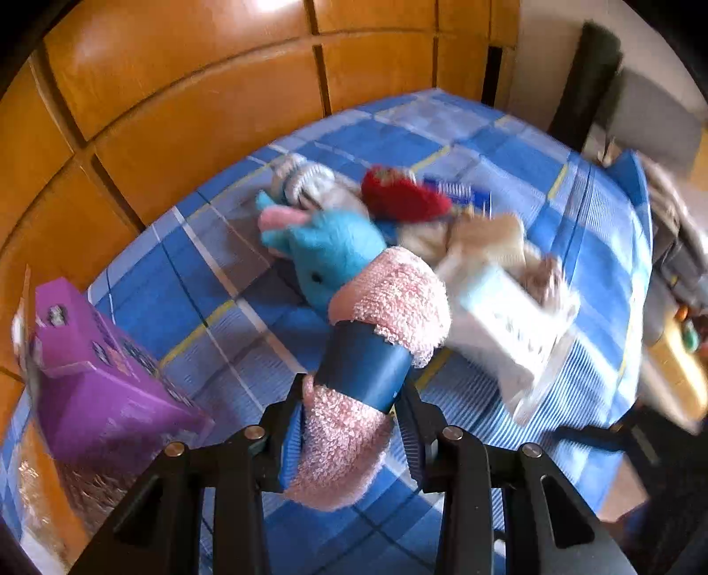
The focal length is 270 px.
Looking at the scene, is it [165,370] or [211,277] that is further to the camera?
[211,277]

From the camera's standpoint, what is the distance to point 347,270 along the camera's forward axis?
17.2 centimetres

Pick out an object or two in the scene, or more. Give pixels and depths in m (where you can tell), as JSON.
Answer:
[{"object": "blue plush", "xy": [327, 252], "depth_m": 0.165}, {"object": "purple box", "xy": [102, 376]}, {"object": "grey striped sock", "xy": [305, 181], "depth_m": 0.236}, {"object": "dark blue band", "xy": [363, 367]}, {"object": "beige cloth", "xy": [482, 239], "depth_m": 0.181}, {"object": "bed", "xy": [221, 283], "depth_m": 0.230}]

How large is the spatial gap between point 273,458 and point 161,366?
178 millimetres

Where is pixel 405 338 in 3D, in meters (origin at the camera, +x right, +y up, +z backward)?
(0.021, -0.012, -0.104)

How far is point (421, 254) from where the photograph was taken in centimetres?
20.2

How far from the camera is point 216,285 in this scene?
229 mm

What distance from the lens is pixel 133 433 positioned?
0.096 meters

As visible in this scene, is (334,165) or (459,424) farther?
(334,165)

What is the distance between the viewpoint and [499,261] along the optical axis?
182 mm

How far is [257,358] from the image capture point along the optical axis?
19.3cm

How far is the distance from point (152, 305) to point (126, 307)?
46 mm

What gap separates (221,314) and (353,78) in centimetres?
49.5

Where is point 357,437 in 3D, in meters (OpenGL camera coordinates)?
(0.002, -0.048, -0.093)

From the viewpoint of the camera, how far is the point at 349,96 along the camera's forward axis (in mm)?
413

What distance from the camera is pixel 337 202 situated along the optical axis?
22.6 centimetres

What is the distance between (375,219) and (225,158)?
283mm

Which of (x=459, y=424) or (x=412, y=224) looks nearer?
(x=459, y=424)
